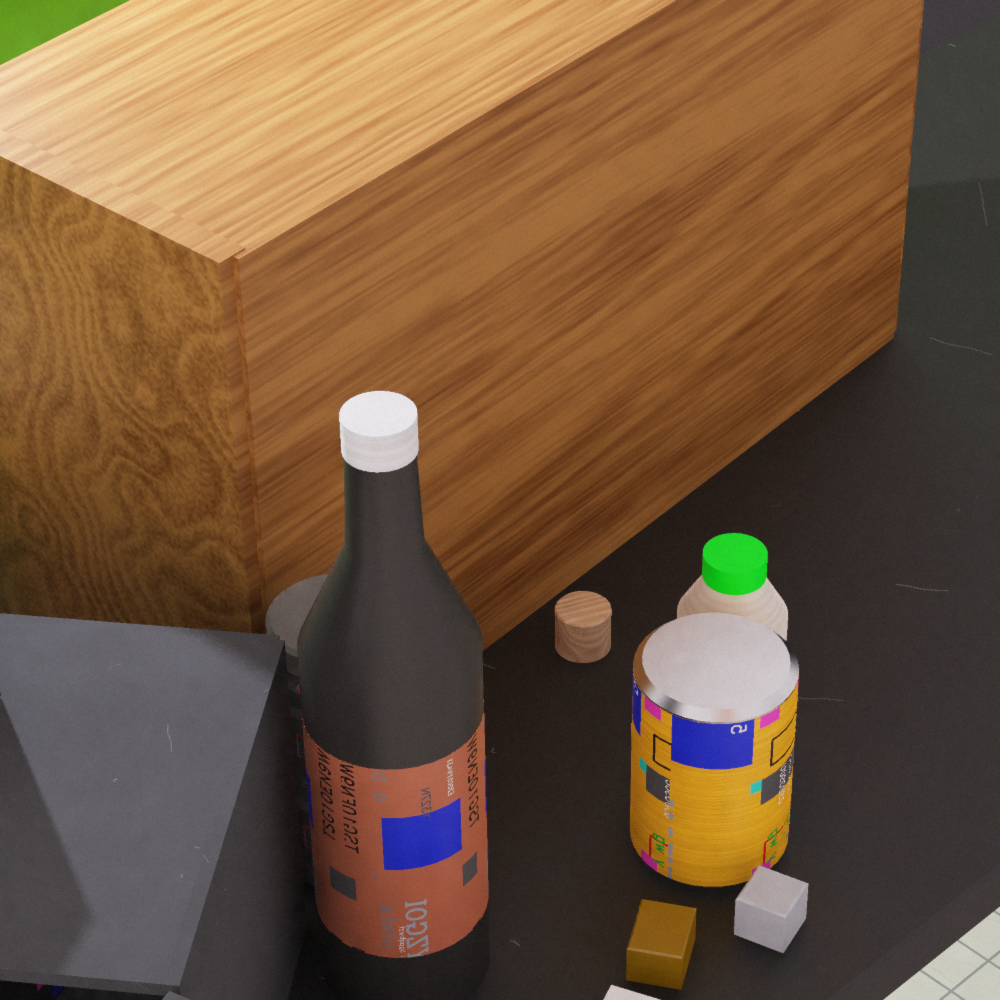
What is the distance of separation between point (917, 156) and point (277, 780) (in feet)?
2.619

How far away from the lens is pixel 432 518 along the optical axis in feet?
4.473

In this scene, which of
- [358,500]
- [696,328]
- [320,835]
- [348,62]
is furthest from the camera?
[696,328]

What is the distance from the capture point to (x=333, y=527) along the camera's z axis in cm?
130.3

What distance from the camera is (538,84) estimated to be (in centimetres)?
128.9

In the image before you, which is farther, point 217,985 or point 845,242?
point 845,242

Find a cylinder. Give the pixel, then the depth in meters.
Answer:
(583,627), 1.424 meters

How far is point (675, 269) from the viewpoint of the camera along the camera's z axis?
1.445 m

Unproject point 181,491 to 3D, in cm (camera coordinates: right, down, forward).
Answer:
(-14.2, -0.4, 127.5)

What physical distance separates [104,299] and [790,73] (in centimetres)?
40.7

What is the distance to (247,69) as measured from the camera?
51.23 inches

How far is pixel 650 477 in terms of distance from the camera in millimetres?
1510

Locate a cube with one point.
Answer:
(770, 909)

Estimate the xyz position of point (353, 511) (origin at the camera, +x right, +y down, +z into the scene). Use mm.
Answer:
(-57, 4, 1114)

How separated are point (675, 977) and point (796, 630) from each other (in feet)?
0.842

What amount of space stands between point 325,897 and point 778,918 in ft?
0.666

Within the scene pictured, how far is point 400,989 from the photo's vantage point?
1.239m

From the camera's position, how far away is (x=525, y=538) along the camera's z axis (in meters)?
1.436

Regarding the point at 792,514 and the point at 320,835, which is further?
the point at 792,514
